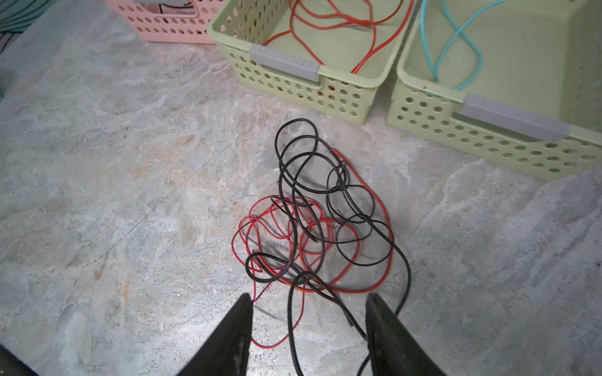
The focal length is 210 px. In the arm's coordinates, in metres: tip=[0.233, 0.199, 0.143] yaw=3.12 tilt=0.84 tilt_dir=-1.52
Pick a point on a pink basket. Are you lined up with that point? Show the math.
Pink basket: pixel (176, 25)
Where the gripper would land if lowered straight down: (318, 287)
Offset right in the image ≈ -0.208 m
Offset up in the image ≈ 0.346 m
Image right, in the arm's axes = (cos(yaw), sin(yaw)) = (cos(3.12), sin(3.12)) = (-1.000, 0.022)
Image up, in the arm's axes = (-sin(yaw), cos(yaw)) = (-0.022, -1.000)
Move = offset right * image right + offset up * image up = -0.208 * (-1.000, 0.022) + 0.346 * (-0.022, -1.000) = (0.200, -0.351) m
Goal = tip + move = (0.233, 0.199) + (0.200, -0.351) = (0.433, -0.152) m
Length of the move = sqrt(0.200^2 + (-0.351)^2) = 0.404 m
Lined up (within 0.02 m)? 0.404 >= 0.02, so no
